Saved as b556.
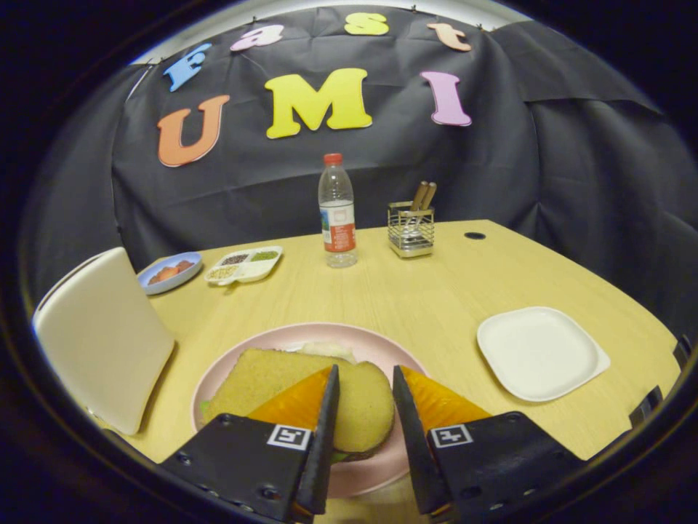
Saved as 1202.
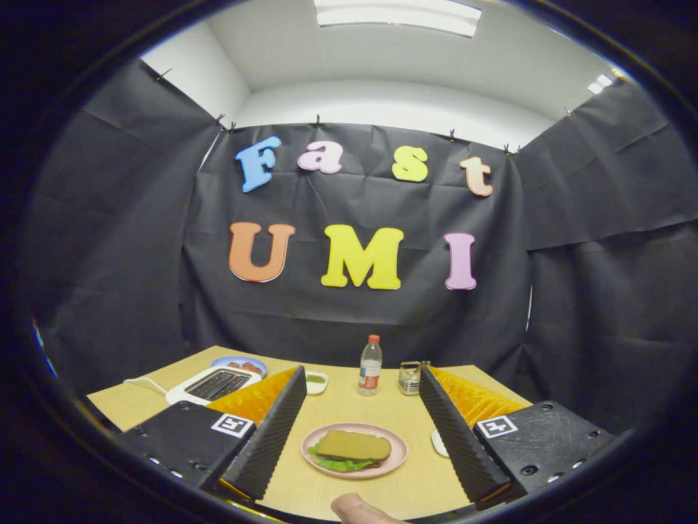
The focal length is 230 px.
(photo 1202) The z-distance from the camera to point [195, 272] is 93.3 cm.
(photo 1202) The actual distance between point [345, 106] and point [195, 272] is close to 139.7 cm.
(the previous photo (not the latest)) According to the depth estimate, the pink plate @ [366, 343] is 21.9 cm from the camera.
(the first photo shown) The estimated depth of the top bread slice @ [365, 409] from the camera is 10.8 cm.
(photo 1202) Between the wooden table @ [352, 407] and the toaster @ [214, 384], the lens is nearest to the toaster.
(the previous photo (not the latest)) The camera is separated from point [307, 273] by 43.7 cm.
